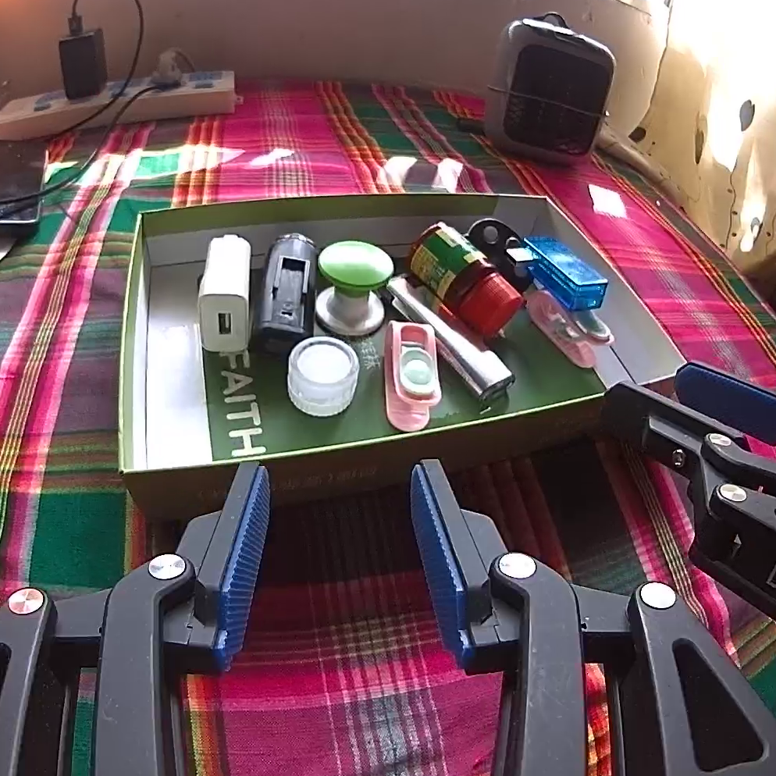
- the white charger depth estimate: 19 cm
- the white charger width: 2 cm
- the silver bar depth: 21 cm
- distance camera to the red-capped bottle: 22 cm
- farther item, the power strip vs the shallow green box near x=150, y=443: the power strip
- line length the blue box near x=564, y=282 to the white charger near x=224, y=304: 16 cm
